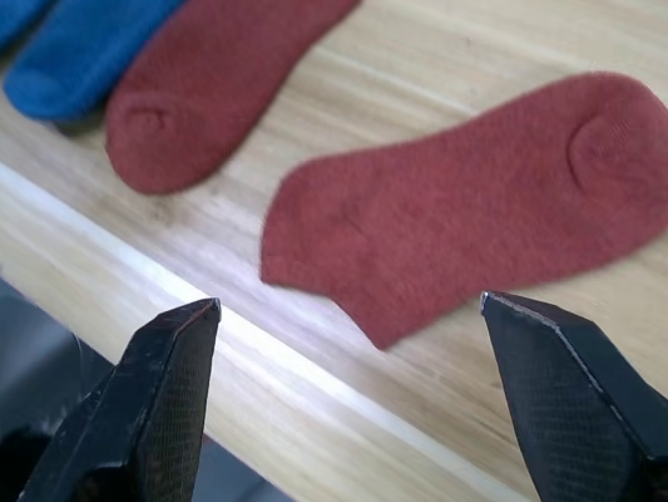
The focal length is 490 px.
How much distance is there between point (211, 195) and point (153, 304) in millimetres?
61

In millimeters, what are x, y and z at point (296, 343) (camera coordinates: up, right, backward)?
(-41, -17, -218)

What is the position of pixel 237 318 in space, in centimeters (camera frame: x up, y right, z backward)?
(-3.1, -4.5, -22.5)

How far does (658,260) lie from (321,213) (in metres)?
0.142

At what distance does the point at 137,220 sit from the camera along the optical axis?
0.247 metres

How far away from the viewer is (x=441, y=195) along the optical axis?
0.732 ft

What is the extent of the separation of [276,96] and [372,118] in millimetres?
54

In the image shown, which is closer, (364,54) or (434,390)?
(434,390)

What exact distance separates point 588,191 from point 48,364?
36.7 centimetres

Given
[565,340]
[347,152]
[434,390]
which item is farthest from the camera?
[347,152]

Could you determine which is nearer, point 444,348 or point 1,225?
point 444,348

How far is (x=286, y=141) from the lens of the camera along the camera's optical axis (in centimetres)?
24.7

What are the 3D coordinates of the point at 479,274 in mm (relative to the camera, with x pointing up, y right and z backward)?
(-10, 60, -208)

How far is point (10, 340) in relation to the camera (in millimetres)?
331

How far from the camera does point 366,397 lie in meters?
0.208

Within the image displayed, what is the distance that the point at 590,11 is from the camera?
0.795 ft

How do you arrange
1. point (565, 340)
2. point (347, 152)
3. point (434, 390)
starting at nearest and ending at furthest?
point (565, 340) → point (434, 390) → point (347, 152)

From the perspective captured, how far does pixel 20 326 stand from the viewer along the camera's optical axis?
1.109ft

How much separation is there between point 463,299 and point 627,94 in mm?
112

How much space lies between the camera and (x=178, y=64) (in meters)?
0.261

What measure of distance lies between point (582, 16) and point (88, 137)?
262 millimetres

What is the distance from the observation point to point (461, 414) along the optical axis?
0.657 ft

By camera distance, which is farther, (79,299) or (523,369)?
(79,299)
